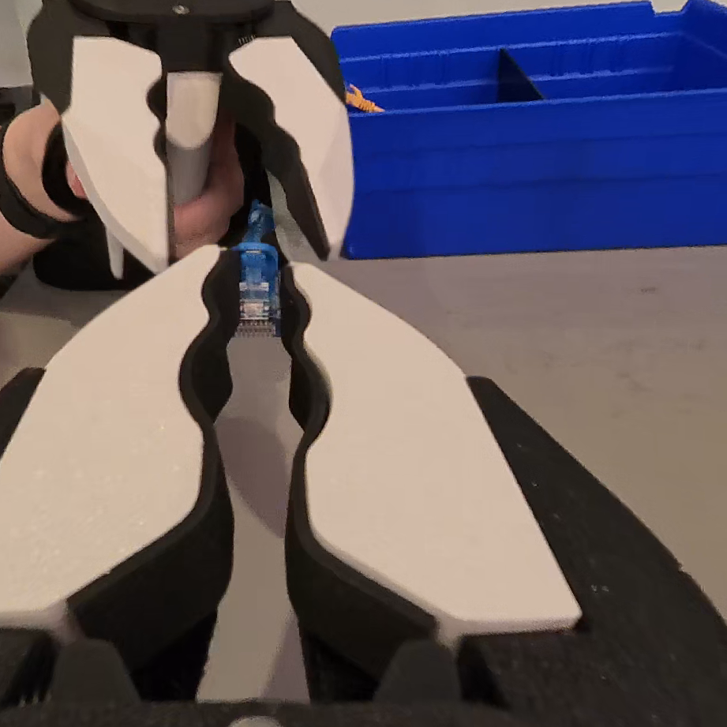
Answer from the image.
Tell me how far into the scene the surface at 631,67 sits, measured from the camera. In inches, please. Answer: around 21.3 in
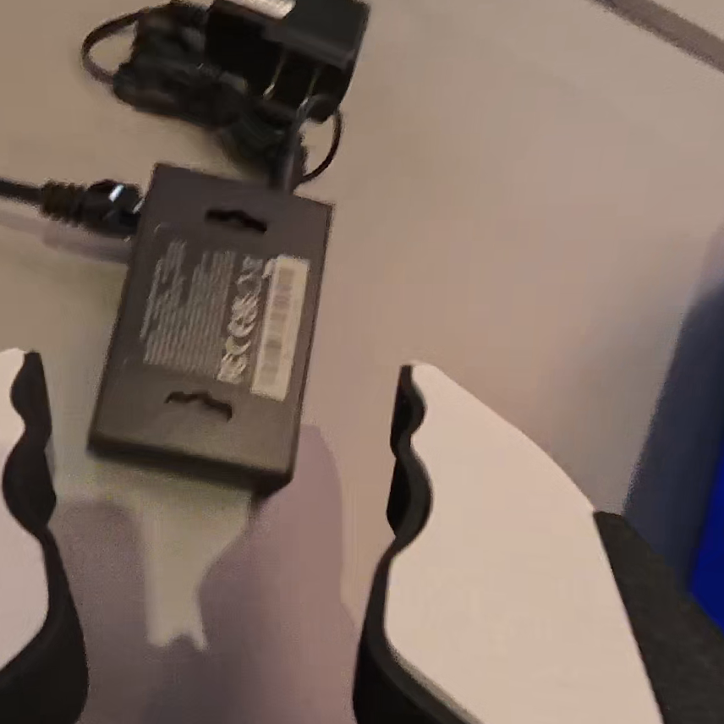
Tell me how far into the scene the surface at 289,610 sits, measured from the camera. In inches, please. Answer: around 7.0 in
